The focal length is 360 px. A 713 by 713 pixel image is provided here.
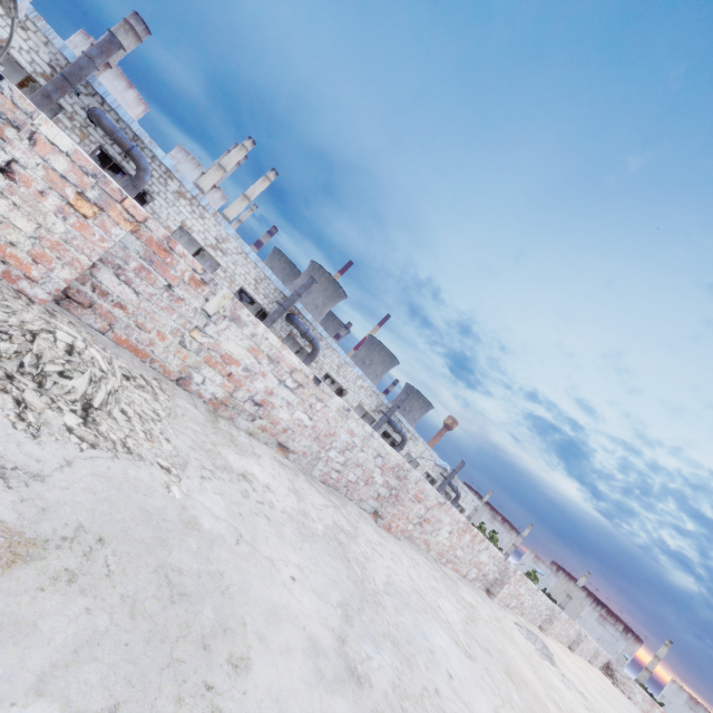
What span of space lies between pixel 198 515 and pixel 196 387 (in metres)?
1.43

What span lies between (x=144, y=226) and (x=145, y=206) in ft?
64.3

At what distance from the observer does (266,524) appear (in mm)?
2094

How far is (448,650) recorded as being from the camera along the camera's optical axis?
2.80 meters

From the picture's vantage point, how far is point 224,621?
1.25 metres

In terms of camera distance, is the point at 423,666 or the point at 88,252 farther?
the point at 423,666

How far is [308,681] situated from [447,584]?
167 inches

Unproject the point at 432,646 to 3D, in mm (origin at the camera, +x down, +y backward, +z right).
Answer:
(2116, -2600, 556)

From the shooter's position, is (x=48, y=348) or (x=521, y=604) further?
(x=521, y=604)

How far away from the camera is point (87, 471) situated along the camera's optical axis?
131cm

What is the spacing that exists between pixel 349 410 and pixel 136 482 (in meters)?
2.41

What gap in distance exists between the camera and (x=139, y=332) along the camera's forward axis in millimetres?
2527

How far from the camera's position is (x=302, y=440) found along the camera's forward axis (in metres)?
3.57

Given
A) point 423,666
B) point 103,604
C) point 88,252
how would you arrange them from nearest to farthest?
1. point 103,604
2. point 88,252
3. point 423,666

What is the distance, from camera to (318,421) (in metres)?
3.58

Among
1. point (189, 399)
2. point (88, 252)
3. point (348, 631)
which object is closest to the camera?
point (348, 631)

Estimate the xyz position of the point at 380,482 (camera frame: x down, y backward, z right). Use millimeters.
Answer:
(1557, -4391, 295)

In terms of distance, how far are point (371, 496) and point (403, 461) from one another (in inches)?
22.8

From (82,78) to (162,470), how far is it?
67.1 feet

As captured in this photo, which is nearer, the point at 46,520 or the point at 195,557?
the point at 46,520

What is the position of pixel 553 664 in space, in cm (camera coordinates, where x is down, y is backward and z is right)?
(553, -640, 353)

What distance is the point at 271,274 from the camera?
2212 cm

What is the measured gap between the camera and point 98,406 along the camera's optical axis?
5.33 feet
